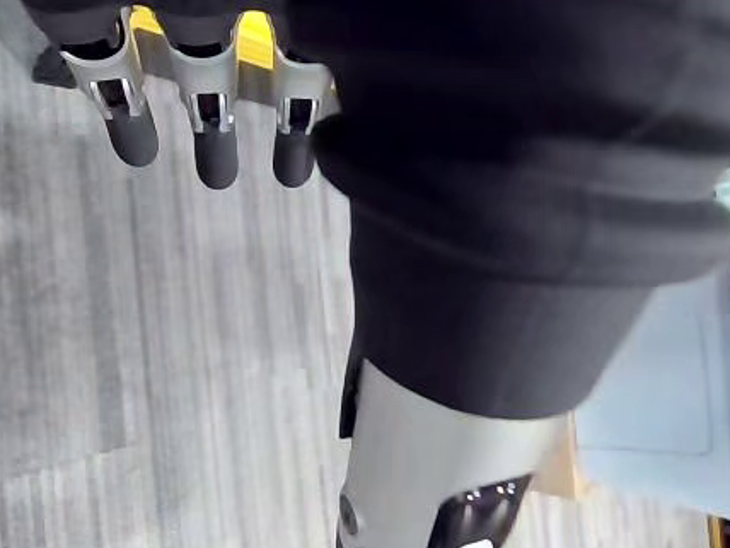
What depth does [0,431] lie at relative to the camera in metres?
0.517

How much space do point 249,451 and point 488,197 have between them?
30.77 inches

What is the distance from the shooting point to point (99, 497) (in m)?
0.595

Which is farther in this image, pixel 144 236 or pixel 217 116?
pixel 144 236

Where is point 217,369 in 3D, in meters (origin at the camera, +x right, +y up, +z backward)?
(-0.213, -0.136, -0.726)

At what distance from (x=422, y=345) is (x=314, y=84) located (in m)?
0.079

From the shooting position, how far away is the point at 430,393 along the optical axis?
77 mm

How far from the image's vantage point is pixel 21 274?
533 mm

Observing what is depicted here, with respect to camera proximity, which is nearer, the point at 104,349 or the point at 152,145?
the point at 152,145

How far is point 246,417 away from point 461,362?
0.748 metres

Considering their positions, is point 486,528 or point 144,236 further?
point 144,236

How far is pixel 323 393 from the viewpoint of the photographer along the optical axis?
2.929 ft

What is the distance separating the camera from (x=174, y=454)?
67.0cm

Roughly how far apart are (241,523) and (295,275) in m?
0.375

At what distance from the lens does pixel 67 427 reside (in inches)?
22.41

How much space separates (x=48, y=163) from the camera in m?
0.555

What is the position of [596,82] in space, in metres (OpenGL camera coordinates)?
(0.021, 0.018, -0.050)

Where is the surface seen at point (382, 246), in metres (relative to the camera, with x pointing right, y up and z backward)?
(0.002, 0.004, -0.067)

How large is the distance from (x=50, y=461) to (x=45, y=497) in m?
0.037

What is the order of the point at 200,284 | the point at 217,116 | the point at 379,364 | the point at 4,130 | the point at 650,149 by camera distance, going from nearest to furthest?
the point at 650,149, the point at 379,364, the point at 217,116, the point at 4,130, the point at 200,284

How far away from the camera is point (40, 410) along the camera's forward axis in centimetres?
54.7

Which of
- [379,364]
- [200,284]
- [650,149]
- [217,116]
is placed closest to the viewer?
[650,149]

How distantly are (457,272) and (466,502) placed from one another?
0.046 meters
